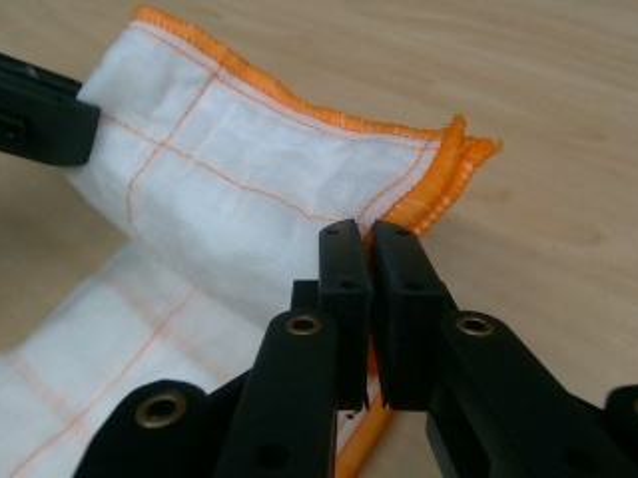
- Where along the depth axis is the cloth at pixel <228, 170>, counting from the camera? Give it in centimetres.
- 12.3 centimetres
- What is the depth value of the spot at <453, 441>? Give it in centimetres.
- 6.7 centimetres
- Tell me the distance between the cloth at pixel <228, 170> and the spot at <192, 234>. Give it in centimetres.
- 2.1 centimetres
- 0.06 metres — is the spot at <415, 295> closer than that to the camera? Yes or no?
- no
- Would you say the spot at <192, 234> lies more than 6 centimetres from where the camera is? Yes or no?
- yes
